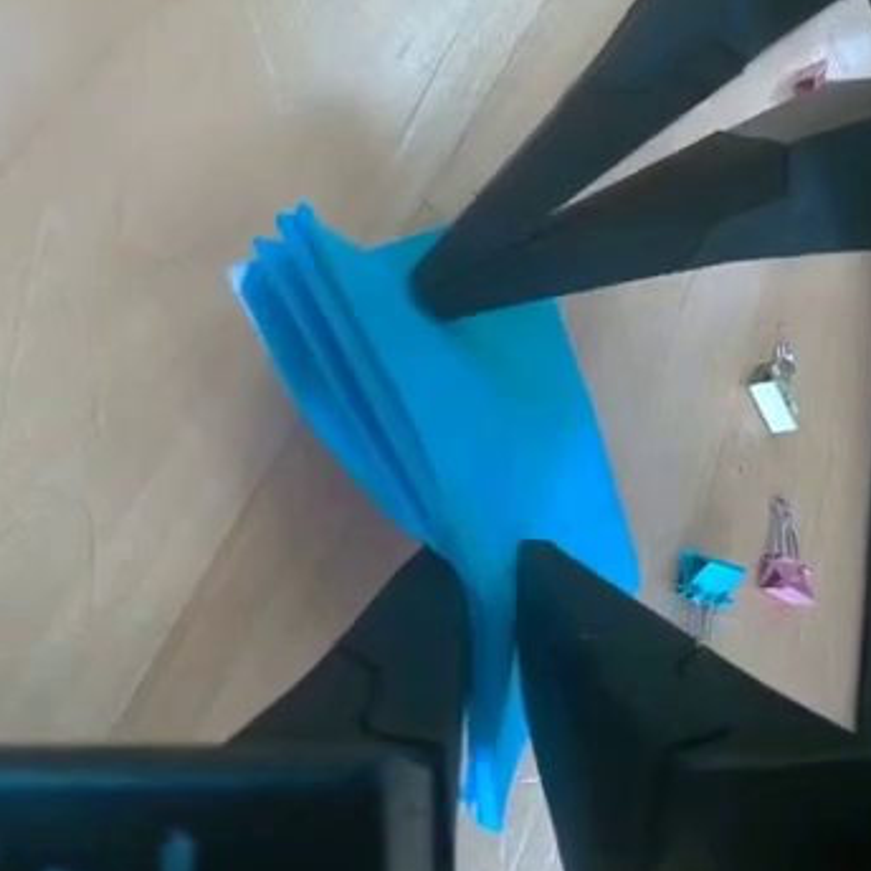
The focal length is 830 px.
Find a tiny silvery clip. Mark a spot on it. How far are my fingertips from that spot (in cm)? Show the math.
Where the fingertips would meet: at (468, 588), depth ≈ 10.9 cm
Tiny silvery clip: at (768, 383), depth ≈ 20.0 cm
Ahead = object depth - fingertip depth = 20.0 - 10.9 = 9.1 cm
Right of the fingertips ≈ 8.2 cm
Down from the fingertips ≈ -3.4 cm
Distance = √(ahead² + right² + down²) = √(9.1² + 8.2² + (-3.4)²) = 12.7 cm
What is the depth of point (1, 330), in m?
0.088
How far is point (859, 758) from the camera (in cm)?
3.7
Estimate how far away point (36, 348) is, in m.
0.090
